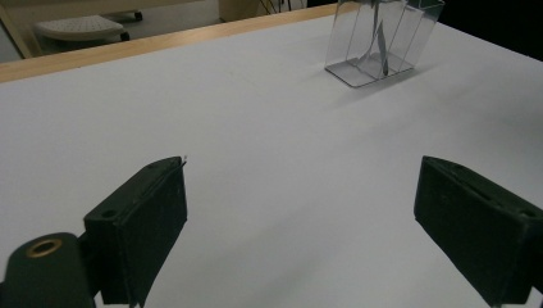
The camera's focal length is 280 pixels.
Determine whether the surface at (97, 37) or the surface at (293, 77) is closer to the camera. Answer in a sentence. -> Comparing the surface at (97, 37) with the surface at (293, 77), the nearer to the camera is the surface at (293, 77).
Is the camera closer to the surface at (228, 240) than to the surface at (226, 181)? True or false? -> True
If I'm looking through this camera, how far away is the surface at (135, 271)? Answer in a sentence. -> By my estimate, the surface at (135, 271) is 65 mm from the camera.
What is the Euclidean distance between the surface at (228, 240) and the surface at (293, 77)? Answer in a sentence. -> The vector from the surface at (228, 240) to the surface at (293, 77) has a length of 228 mm.
What depth would a depth sensor at the camera report for the surface at (420, 262)? Answer in a sentence. -> From the lens, the surface at (420, 262) is about 188 mm away.
At what distance from the camera does the surface at (354, 217) appear? Answer in a sentence. -> The camera is separated from the surface at (354, 217) by 210 mm.
What's the 3D distance the surface at (420, 262) to the surface at (354, 217)? Answer in a sentence. -> Measured point to point, the surface at (420, 262) and the surface at (354, 217) are 52 mm apart.
Measure the surface at (226, 181) to the surface at (97, 37), straight line. Answer in a sentence. -> The vector from the surface at (226, 181) to the surface at (97, 37) has a length of 1740 mm.
